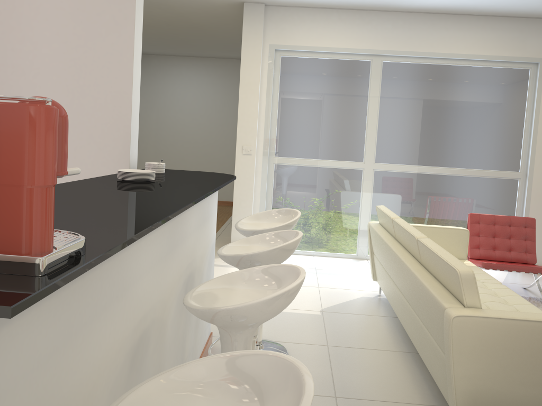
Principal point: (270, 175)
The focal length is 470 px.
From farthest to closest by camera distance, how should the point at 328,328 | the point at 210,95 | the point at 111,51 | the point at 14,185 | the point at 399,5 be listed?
the point at 210,95 > the point at 399,5 > the point at 328,328 > the point at 111,51 > the point at 14,185

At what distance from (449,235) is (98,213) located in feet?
12.6

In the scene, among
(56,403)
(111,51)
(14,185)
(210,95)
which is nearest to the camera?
(14,185)

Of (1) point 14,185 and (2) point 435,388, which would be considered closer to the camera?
(1) point 14,185

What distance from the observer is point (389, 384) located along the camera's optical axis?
9.69ft

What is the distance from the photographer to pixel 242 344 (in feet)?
5.51

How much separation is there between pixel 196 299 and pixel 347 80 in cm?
480

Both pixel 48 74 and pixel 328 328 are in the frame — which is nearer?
pixel 48 74

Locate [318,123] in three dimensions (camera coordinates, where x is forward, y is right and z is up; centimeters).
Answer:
(607, 61, 67)

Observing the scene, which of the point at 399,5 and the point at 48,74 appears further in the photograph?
the point at 399,5

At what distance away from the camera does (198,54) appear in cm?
987

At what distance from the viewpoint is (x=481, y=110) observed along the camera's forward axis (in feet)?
19.5

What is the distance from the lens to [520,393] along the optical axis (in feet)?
7.09

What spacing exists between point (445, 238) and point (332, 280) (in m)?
1.28

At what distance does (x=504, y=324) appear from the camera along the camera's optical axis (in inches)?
84.5

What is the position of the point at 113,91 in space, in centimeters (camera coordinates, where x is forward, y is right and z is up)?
(323, -109, 58)

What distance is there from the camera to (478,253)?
16.8ft

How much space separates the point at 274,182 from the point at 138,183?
12.1 feet

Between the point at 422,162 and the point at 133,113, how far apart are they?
401 cm

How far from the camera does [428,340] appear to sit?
8.86 feet

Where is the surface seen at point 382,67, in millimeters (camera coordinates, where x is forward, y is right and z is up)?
(5977, 1421, 1379)

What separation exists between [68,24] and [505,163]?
5.26 meters

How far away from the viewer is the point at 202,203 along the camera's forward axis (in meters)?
2.73
